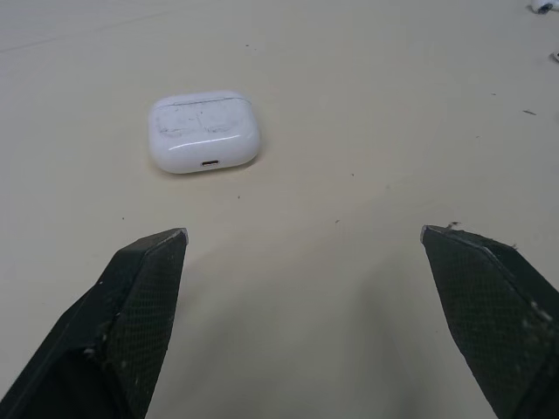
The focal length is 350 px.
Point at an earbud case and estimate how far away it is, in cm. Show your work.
Pixel: (204, 131)
Edge pixels: (149, 138), (257, 125)
Size in the image = √((257 − 149)² + (138 − 125)²) = 109 px
True size ≈ 5.0 cm
Distance = focal length × true size ÷ size in the image = 350 × 5.0 ÷ 109 = 16.1 cm
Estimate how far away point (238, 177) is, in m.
0.163
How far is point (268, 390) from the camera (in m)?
0.101
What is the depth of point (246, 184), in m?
0.160
